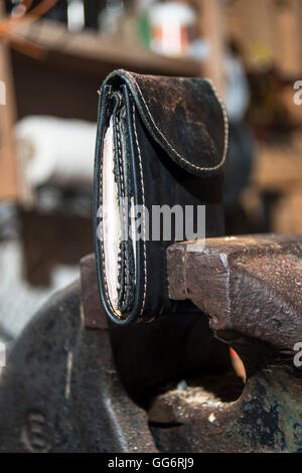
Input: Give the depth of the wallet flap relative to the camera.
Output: about 35.6 cm
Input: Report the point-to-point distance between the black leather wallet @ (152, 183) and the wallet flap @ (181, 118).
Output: about 3.3 cm
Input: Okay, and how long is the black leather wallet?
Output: about 10.2 cm
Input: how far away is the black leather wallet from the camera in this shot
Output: about 34.4 cm
